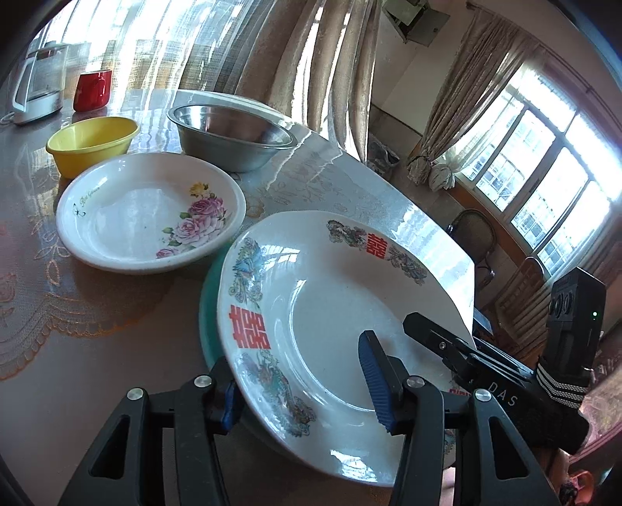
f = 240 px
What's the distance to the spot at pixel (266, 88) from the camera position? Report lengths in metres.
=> Estimated at 0.841 m.
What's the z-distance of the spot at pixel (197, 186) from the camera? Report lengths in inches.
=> About 7.7 in.
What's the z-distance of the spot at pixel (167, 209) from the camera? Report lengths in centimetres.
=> The depth is 17.7 cm.
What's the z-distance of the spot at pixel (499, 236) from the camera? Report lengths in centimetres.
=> 164.1 cm.
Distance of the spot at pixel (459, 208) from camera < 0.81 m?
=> Nope.
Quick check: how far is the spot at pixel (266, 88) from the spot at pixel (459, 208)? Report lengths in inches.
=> Roughly 72.5 in in a straight line.
